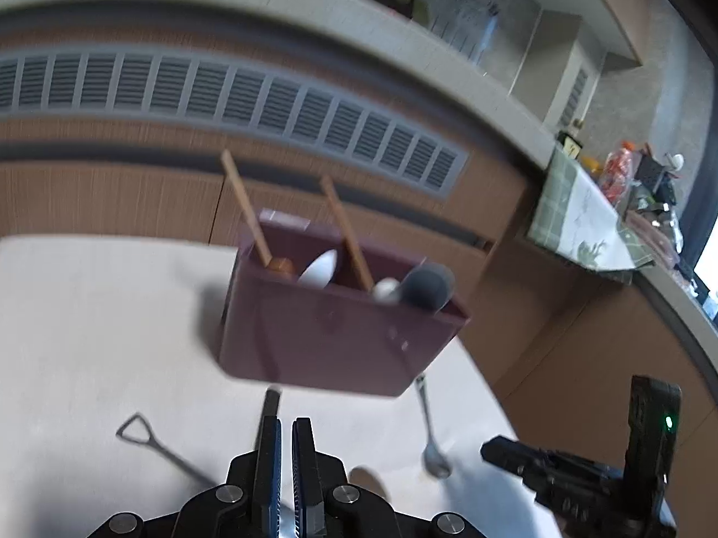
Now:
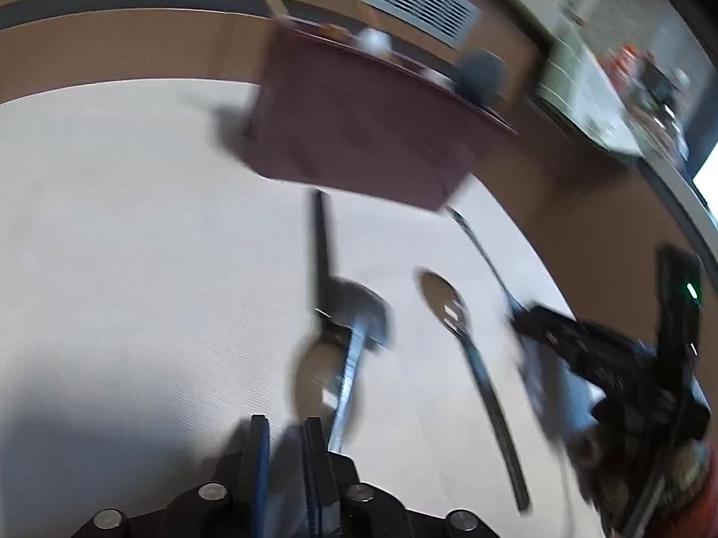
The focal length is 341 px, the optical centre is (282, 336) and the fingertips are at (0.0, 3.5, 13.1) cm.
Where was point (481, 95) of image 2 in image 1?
[431, 306]
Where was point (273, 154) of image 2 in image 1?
[236, 362]
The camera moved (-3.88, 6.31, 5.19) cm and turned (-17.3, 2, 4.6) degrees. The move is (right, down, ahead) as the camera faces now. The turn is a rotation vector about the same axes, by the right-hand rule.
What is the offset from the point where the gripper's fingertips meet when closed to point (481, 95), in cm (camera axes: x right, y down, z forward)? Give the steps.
Match in image 1: (431, 306)
Lens distortion: too large to triangulate
Depth by eye ≈ 15.1 cm
Right of the camera ≈ 12.9 cm
Down from the camera ≈ -15.7 cm
Offset = (right, down, depth) - fingertips = (12.9, -15.7, 15.1) - (0.0, 3.5, 13.1) = (12.9, -19.2, 2.0) cm
Is that point where the fingertips would close? no
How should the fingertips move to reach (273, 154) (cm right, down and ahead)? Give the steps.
Match in image 1: (236, 362)
Lens distortion: too large to triangulate
Depth by eye ≈ 19.5 cm
Right of the camera ≈ -0.6 cm
Down from the camera ≈ -11.6 cm
Offset = (right, down, depth) - fingertips = (-0.6, -11.6, 19.5) - (0.0, 3.5, 13.1) = (-0.6, -15.1, 6.4) cm
Is that point where the fingertips would close? no
